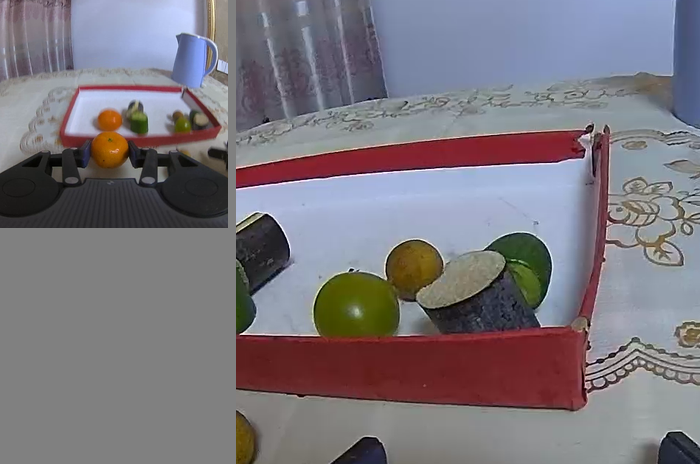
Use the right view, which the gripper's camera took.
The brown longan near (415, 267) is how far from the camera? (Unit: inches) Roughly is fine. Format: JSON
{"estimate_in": 10}
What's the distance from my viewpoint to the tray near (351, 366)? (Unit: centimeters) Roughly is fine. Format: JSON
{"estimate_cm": 19}
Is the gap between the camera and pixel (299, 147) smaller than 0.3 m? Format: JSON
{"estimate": false}
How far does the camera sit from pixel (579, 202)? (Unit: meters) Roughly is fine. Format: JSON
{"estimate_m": 0.31}
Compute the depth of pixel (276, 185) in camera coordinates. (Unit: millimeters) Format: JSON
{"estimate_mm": 385}
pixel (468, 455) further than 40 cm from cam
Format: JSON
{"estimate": false}
